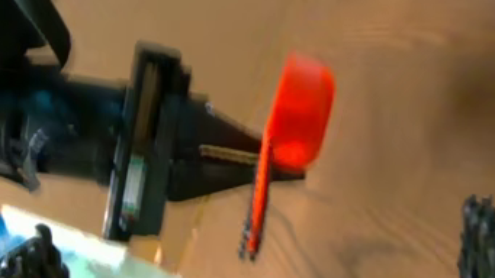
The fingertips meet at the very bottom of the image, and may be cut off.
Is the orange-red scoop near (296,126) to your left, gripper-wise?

no

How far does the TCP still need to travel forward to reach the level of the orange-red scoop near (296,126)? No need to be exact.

Estimated 14 cm.

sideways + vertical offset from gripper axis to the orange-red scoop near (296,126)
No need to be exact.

Move the gripper 3 cm to the right and 5 cm down.

